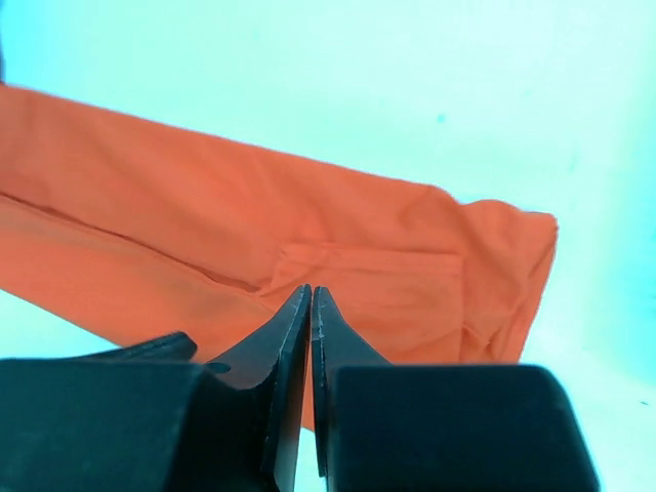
### Along the viewing direction, how far away is the spot at (47, 135)?
42.7 cm

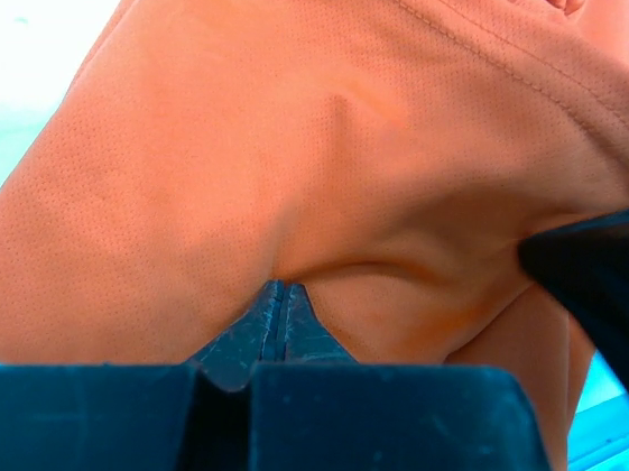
### Along the viewing direction, how far away is the spot at (443, 330)?
16.0 cm

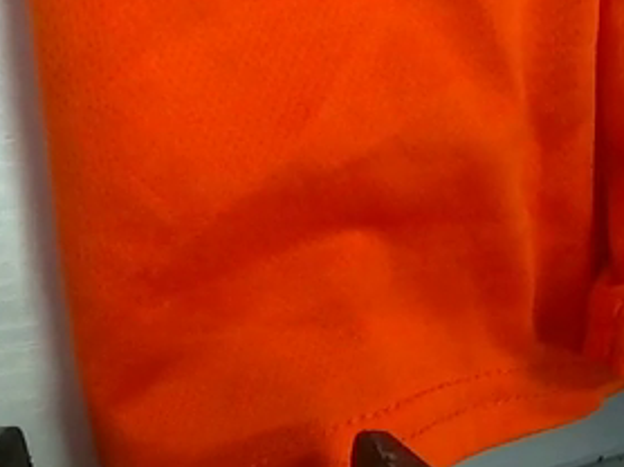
### Along the viewing direction, how far away is the spot at (52, 198)?
14.2 cm

